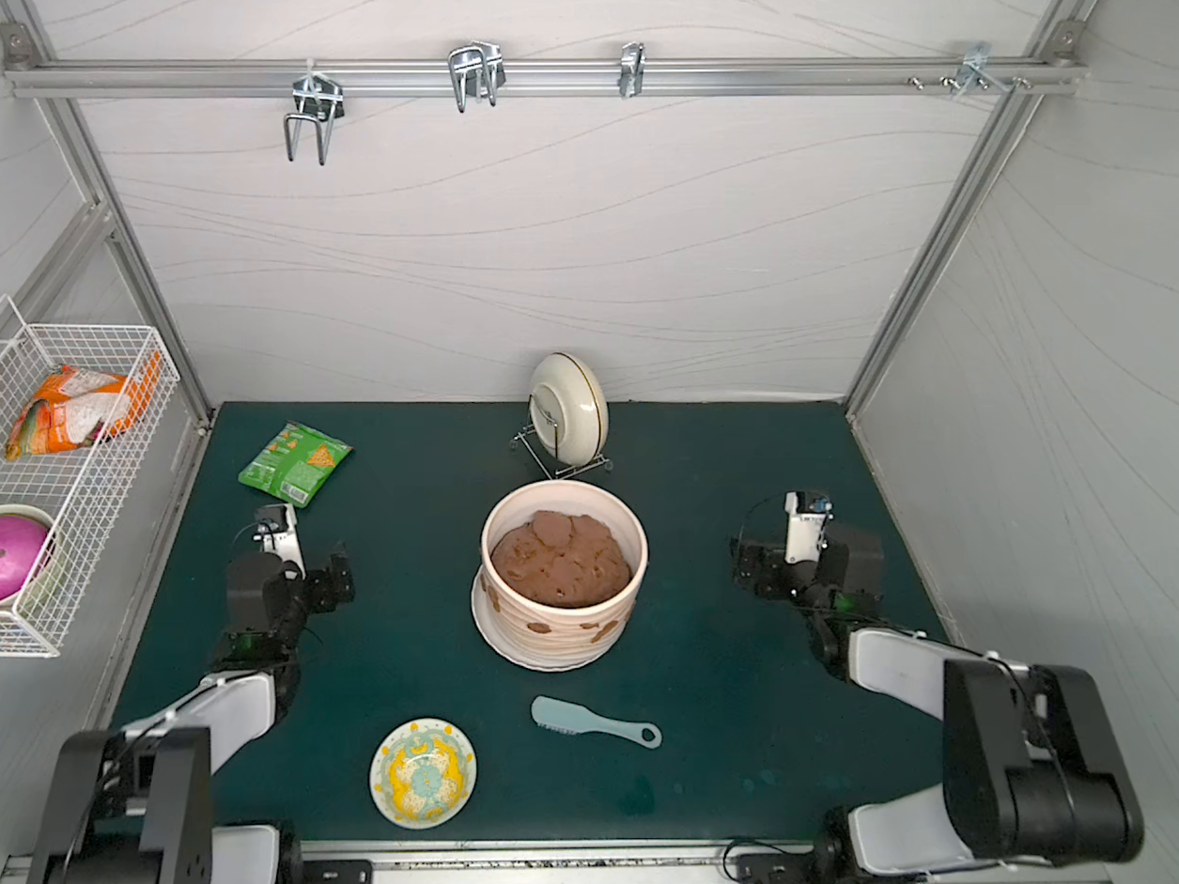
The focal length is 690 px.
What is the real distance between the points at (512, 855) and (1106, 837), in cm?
54.5
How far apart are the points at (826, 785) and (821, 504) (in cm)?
34.2
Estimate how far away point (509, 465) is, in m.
1.16
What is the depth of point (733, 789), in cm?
82.6
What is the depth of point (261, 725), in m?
0.63
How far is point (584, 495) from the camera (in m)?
0.91
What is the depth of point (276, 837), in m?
0.65
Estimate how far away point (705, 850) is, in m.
0.80
